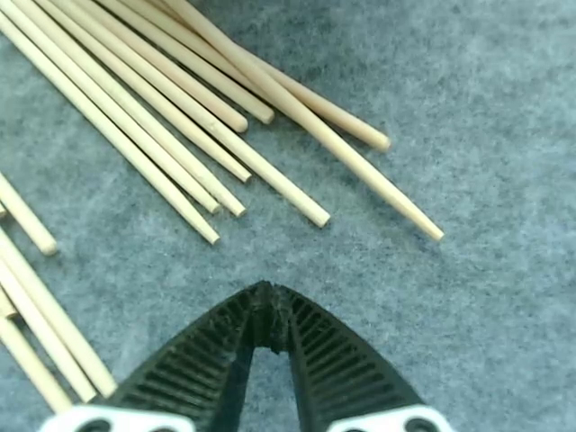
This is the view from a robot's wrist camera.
Depth of the spot at (128, 184) from the viewer? Report lengths in mm. Tell me briefly.
150 mm, roughly.
What's the z-distance of the spot at (442, 366) from the camera? Report lengths in mm. Tell me briefly.
Maybe 132 mm.
distance from camera to the spot at (265, 75)? Report lengths in mm. Tell me briefly.
I'd say 144 mm.
What's the distance from my viewpoint to the spot at (225, 227)? Report lengths in mm. Tell me briefly.
Roughly 145 mm.
